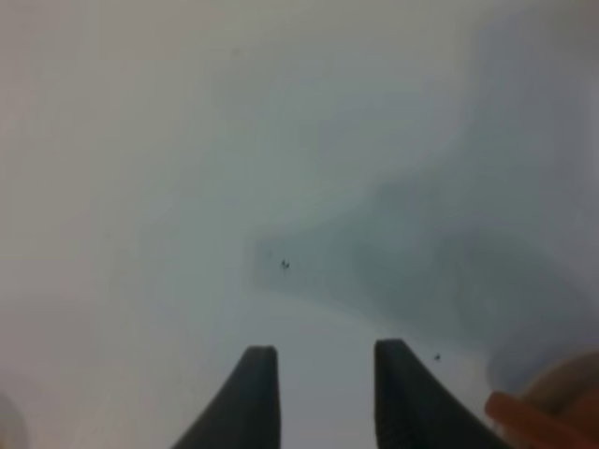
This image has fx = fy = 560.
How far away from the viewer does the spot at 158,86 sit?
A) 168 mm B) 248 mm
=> B
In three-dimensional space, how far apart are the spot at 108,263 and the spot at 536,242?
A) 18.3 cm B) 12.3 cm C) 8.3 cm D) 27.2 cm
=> A
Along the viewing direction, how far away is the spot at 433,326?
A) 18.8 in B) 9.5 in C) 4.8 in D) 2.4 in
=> B
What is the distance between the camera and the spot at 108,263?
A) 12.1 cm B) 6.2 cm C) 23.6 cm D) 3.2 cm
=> C
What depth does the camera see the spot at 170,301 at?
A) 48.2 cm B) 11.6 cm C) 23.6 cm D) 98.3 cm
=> C
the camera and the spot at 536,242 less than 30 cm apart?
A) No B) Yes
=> B
